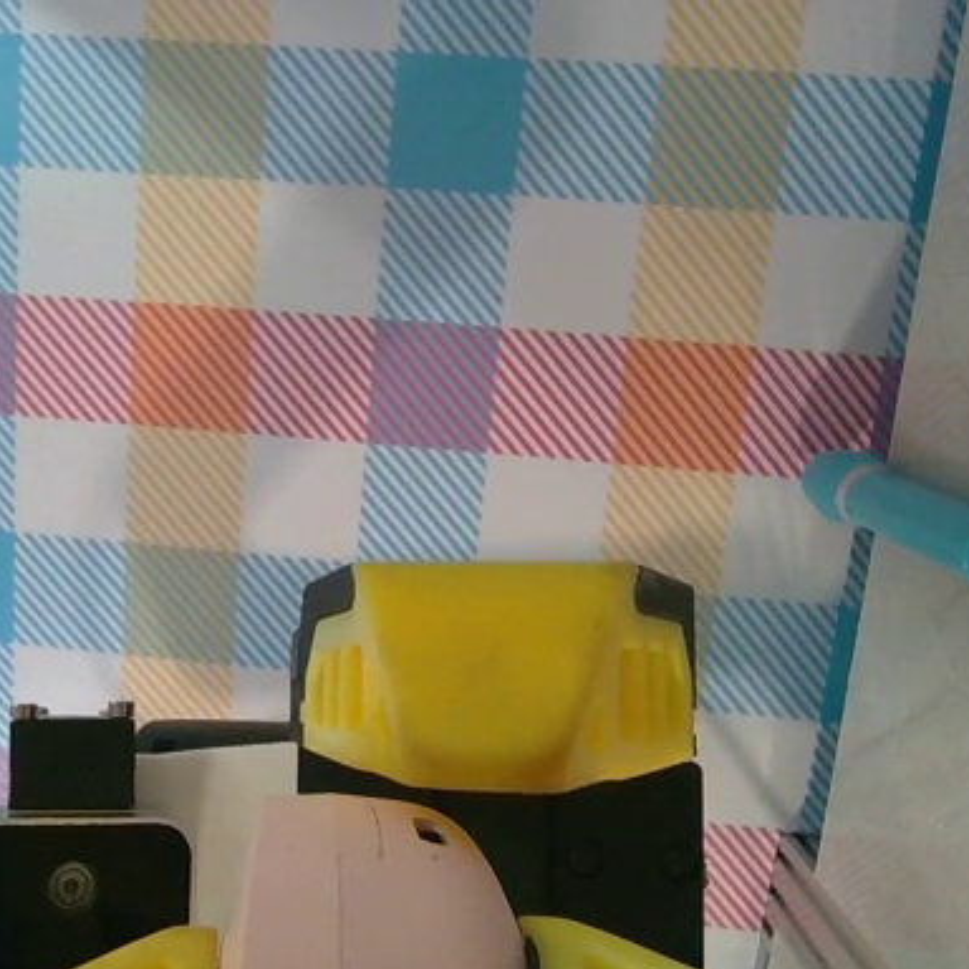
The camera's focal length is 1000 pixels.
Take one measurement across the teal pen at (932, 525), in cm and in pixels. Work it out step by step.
Actual size ≈ 3.2 cm
Edges: (921, 552), (946, 495)
Apparent size = √((946 - 921)² + (552 - 495)²) = 62 px
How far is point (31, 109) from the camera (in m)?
0.694
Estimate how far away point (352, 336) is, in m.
0.703
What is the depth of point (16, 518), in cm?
75.3
